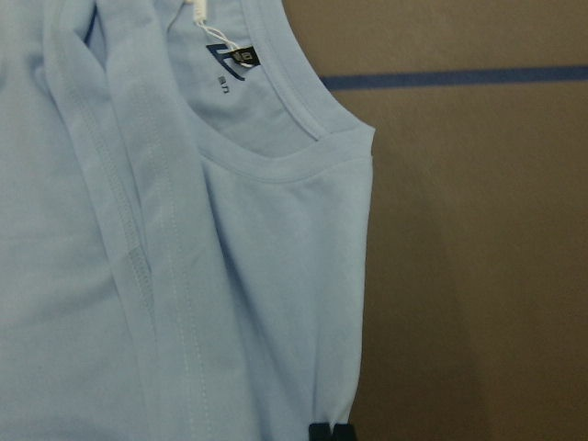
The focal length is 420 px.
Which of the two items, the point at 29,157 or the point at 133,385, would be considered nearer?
the point at 133,385

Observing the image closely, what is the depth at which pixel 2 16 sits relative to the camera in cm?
25.3

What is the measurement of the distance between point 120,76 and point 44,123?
5.3 centimetres

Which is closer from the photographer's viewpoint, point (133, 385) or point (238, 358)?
point (238, 358)

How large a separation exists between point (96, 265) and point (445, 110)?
0.21 m

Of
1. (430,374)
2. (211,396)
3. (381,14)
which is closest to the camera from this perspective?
(211,396)

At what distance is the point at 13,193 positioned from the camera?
0.24 meters

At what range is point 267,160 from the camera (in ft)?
0.74

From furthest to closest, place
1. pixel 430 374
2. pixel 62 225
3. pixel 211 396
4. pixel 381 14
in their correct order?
pixel 381 14 → pixel 62 225 → pixel 430 374 → pixel 211 396

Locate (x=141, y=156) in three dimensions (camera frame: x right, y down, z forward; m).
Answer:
(-0.079, -0.032, 0.219)

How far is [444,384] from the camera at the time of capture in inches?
7.93

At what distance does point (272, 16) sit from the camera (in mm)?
251

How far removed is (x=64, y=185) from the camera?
9.27 inches

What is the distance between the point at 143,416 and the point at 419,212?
17.1 centimetres

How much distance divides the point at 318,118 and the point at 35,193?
16.3 centimetres

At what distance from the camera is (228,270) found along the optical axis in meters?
0.21

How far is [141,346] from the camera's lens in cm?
20.9

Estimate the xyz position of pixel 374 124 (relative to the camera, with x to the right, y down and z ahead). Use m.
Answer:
(0.045, -0.054, 0.242)

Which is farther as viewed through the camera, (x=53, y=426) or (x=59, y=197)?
(x=59, y=197)

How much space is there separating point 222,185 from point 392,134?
3.92 inches

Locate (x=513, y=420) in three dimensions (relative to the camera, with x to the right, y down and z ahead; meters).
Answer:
(0.100, 0.093, 0.195)

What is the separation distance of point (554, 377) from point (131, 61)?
26.8 centimetres

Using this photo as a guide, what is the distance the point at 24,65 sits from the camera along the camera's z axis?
246mm
